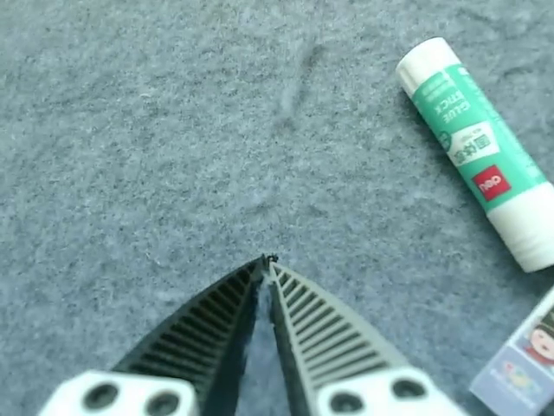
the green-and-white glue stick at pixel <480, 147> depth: 12.3 centimeters.
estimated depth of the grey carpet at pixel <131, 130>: 18.0 centimeters.
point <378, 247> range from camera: 14.1 centimeters.
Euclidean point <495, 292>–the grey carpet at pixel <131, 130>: 16.1 centimeters.
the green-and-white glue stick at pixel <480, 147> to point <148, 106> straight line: 13.9 centimeters.
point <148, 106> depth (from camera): 18.1 centimeters.
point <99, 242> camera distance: 17.1 centimeters.
